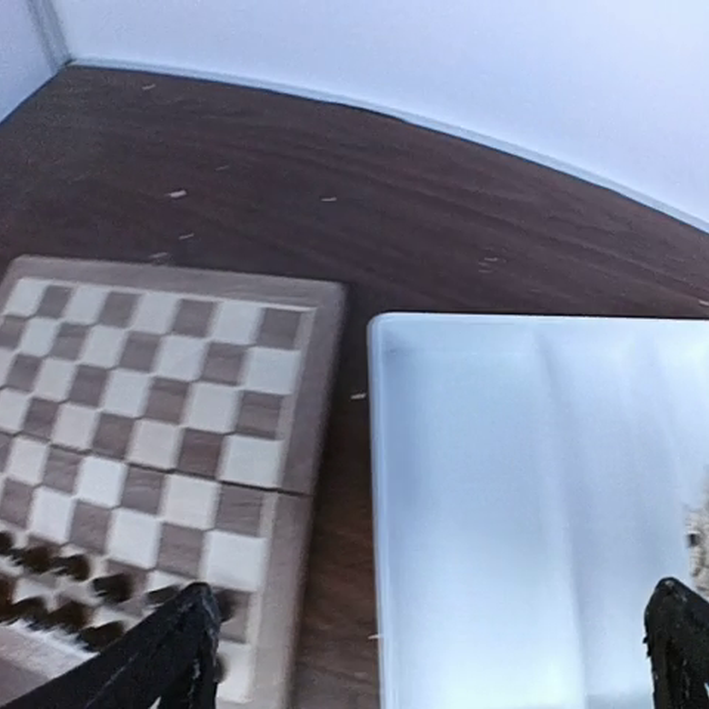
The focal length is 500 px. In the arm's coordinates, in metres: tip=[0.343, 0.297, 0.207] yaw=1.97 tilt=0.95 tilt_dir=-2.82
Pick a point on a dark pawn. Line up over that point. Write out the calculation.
Dark pawn: at (115, 587)
Spot straight below the gripper: (399, 616)
Offset right in the image ≈ -0.159 m
Offset up in the image ≈ -0.001 m
Image right, in the arm's axes = (cos(yaw), sin(yaw)) = (cos(1.97), sin(1.97)) = (-0.389, 0.921)
Image up, in the arm's axes = (-sin(yaw), cos(yaw)) = (-0.921, -0.389)
Move = offset right * image right + offset up * image up = -0.159 * (-0.389, 0.921) + (-0.001) * (-0.921, -0.389) = (0.063, -0.146) m
New position = tip + move = (0.343, 0.297) + (0.063, -0.146) = (0.406, 0.151) m
Length of the move = sqrt(0.063^2 + (-0.146)^2) = 0.159 m
Lined up before the move (within 0.02 m)? 0.159 >= 0.02, so no
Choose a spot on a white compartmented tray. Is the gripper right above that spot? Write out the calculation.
White compartmented tray: at (545, 446)
Spot straight below the gripper: (399, 616)
Offset right in the image ≈ 0.095 m
Offset up in the image ≈ 0.107 m
Image right, in the arm's axes = (cos(yaw), sin(yaw)) = (cos(1.97), sin(1.97)) = (-0.389, 0.921)
Image up, in the arm's axes = (-sin(yaw), cos(yaw)) = (-0.921, -0.389)
Move = offset right * image right + offset up * image up = 0.095 * (-0.389, 0.921) + 0.107 * (-0.921, -0.389) = (-0.136, 0.046) m
New position = tip + move = (0.343, 0.297) + (-0.136, 0.046) = (0.207, 0.343) m
Length of the move = sqrt((-0.136)^2 + 0.046^2) = 0.144 m
Lined up (within 0.02 m)? 0.144 >= 0.02, so no
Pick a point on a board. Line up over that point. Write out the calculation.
Board: at (139, 406)
Spot straight below the gripper: (399, 616)
Offset right in the image ≈ -0.164 m
Offset up in the image ≈ 0.109 m
Image right, in the arm's axes = (cos(yaw), sin(yaw)) = (cos(1.97), sin(1.97)) = (-0.389, 0.921)
Image up, in the arm's axes = (-sin(yaw), cos(yaw)) = (-0.921, -0.389)
Move = offset right * image right + offset up * image up = -0.164 * (-0.389, 0.921) + 0.109 * (-0.921, -0.389) = (-0.037, -0.193) m
New position = tip + move = (0.343, 0.297) + (-0.037, -0.193) = (0.306, 0.104) m
Length of the move = sqrt((-0.037)^2 + (-0.193)^2) = 0.197 m
Lined up before the move (within 0.02 m)? 0.197 >= 0.02, so no
